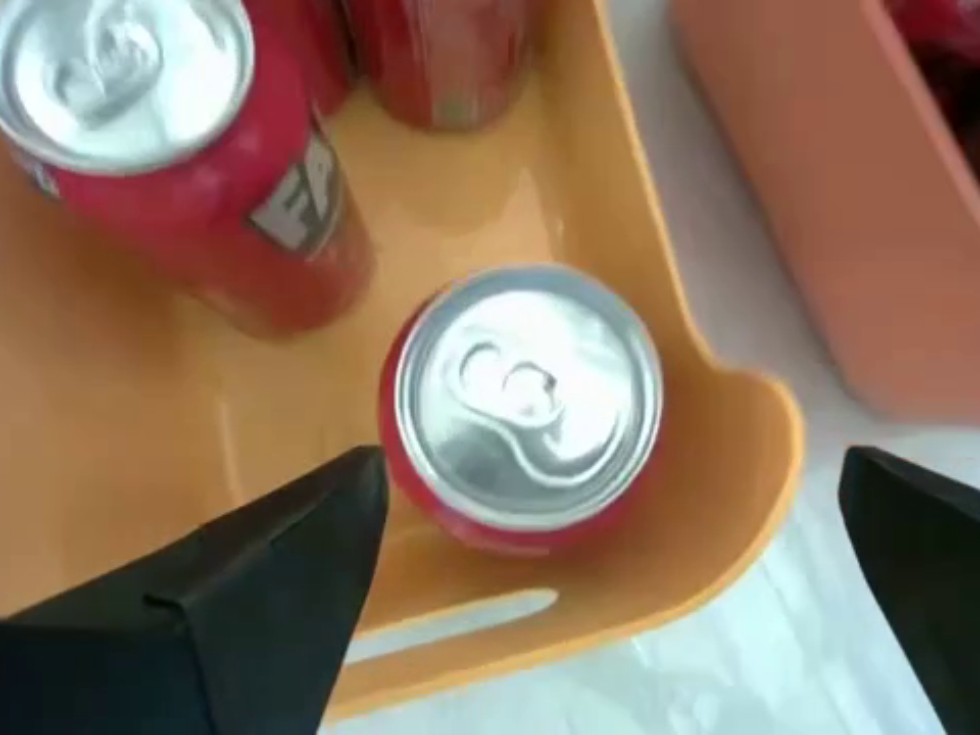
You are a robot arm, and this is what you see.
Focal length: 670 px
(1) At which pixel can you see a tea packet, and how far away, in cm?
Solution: Not found.
